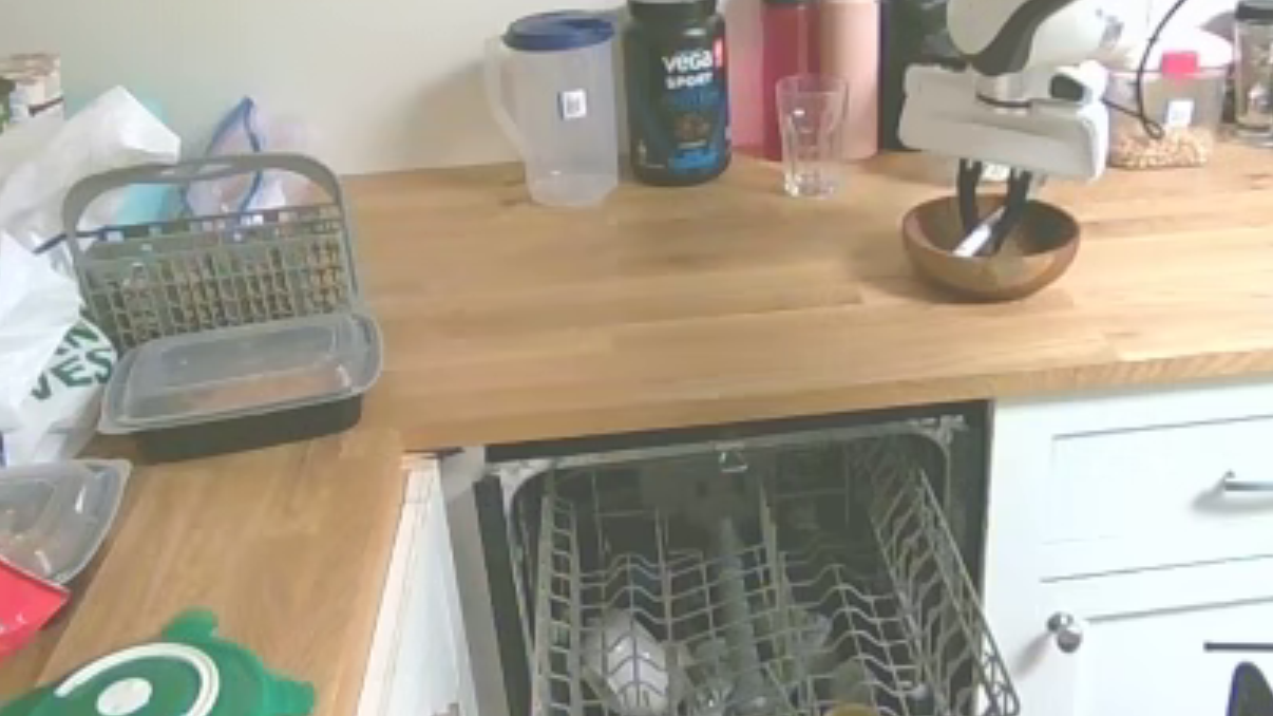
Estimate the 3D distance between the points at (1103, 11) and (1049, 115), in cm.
15.5
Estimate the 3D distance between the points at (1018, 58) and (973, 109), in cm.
18.8
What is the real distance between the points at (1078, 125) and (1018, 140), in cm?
5.9
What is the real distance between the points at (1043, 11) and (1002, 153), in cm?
25.3
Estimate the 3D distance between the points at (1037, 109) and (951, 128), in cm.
8.8
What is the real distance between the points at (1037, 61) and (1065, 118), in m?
0.148
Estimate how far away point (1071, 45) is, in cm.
105.3
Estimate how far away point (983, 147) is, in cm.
123.1
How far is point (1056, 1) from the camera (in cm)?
98.1
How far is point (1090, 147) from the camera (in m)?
1.181
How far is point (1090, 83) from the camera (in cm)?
115.9
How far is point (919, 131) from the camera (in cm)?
125.4
